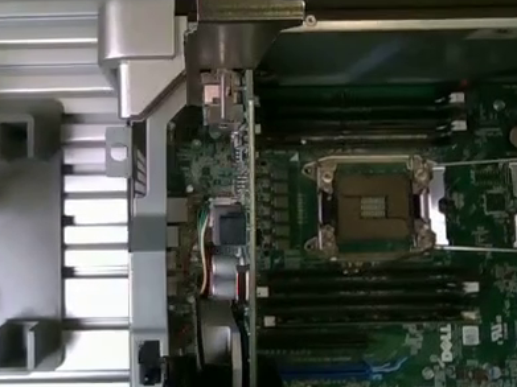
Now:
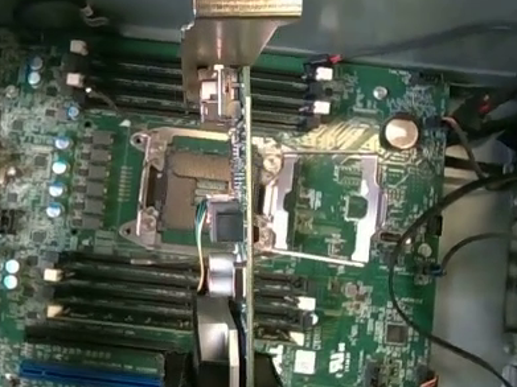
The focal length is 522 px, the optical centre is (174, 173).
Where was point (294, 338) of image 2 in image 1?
[466, 316]
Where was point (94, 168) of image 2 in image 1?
[277, 199]
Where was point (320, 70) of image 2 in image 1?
[453, 95]
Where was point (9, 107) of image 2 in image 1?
[196, 157]
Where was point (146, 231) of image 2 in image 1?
[327, 245]
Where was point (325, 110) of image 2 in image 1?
[464, 127]
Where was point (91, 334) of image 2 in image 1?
[294, 336]
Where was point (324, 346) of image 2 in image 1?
[484, 320]
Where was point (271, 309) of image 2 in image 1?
[439, 295]
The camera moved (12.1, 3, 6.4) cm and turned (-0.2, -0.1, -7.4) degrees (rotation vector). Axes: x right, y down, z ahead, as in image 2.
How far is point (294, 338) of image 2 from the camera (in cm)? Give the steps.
Match in image 1: (466, 316)
Lens distortion: small
Corrected for the turn = (466, 316) rotated by (0.2, 0.1, 7.4) degrees = (446, 351)
Shift in x = 446 − 294 = 152 px
Pixels from centre = 446 − 174 = 272 px
Depth = (focal length × move right − pixels from centre × move ahead) ÷ shift = (522 × 12.1 − 272 × 6.4) ÷ 152 = (6316.2 − 1740.8) ÷ 152 = 4575.4 ÷ 152 = 30.1 cm
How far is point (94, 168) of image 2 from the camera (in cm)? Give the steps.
Match in image 1: (277, 199)
Lens distortion: small
Corrected for the turn = (277, 199) rotated by (0.2, 0.1, 7.4) degrees = (274, 210)
Shift in x = 274 − 94 = 180 px
Pixels from centre = 274 − 174 = 100 px
Depth = (focal length × move right − pixels from centre × move ahead) ÷ shift = (522 × 12.1 − 100 × 6.4) ÷ 180 = (6316.2 − 640) ÷ 180 = 5676.2 ÷ 180 = 31.5 cm
